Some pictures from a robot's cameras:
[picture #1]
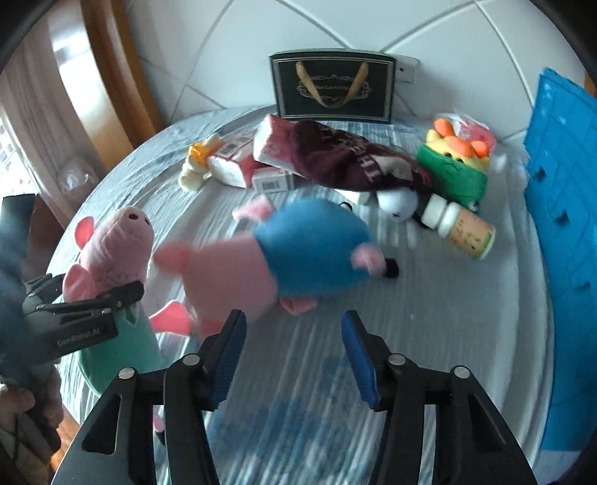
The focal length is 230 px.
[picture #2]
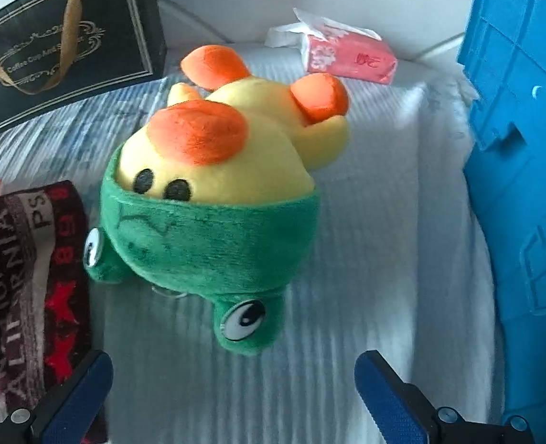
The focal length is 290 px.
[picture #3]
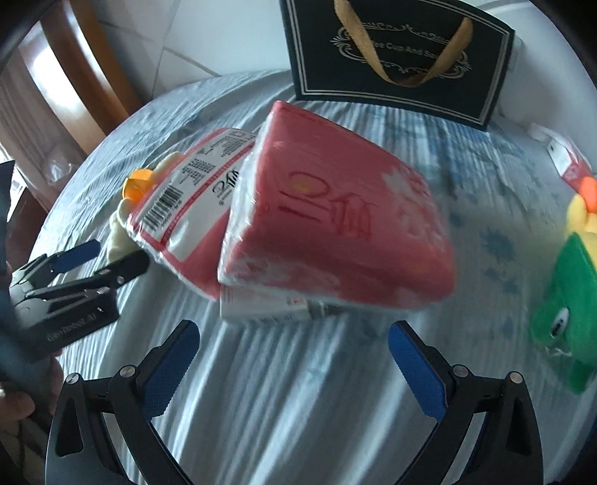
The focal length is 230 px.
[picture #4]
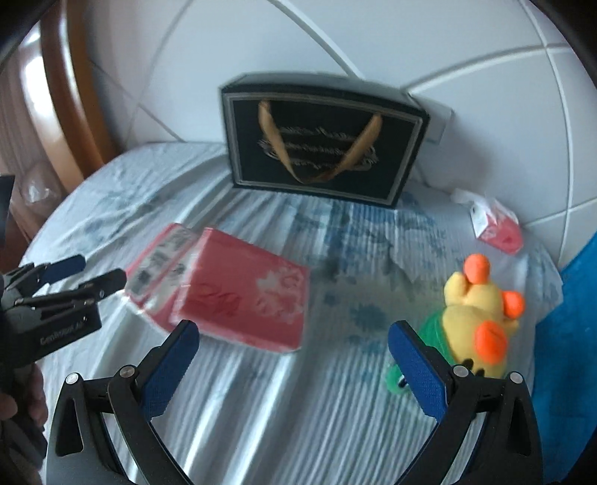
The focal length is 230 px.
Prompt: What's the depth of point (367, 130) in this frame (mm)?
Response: Point (367, 130) sits about 247 mm away.

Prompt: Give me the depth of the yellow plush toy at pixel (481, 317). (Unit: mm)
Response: I'd estimate 156 mm.

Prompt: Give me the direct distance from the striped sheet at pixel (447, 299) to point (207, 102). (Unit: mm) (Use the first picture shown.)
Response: My estimate is 844 mm.

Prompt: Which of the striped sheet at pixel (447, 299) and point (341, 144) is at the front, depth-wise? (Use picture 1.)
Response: Going with the striped sheet at pixel (447, 299).

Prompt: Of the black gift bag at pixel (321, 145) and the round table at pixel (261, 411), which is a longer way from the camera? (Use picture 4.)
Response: The black gift bag is the farther one.

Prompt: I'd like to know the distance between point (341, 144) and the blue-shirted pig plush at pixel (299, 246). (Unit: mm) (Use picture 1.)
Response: They're about 189 mm apart.

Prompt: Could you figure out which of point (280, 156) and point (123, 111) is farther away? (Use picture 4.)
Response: That would be point (123, 111).

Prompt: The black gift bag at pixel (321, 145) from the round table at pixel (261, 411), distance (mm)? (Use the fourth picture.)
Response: That's roughly 323 mm.

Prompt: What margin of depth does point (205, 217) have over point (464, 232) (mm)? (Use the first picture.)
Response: by 103 mm

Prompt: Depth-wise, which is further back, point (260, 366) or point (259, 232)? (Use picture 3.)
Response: Point (260, 366).

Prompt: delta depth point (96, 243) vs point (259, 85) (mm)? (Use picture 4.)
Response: 67 mm more distance.

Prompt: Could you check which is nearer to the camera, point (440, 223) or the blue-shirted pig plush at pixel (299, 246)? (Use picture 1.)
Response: The blue-shirted pig plush at pixel (299, 246) is nearer the lens.

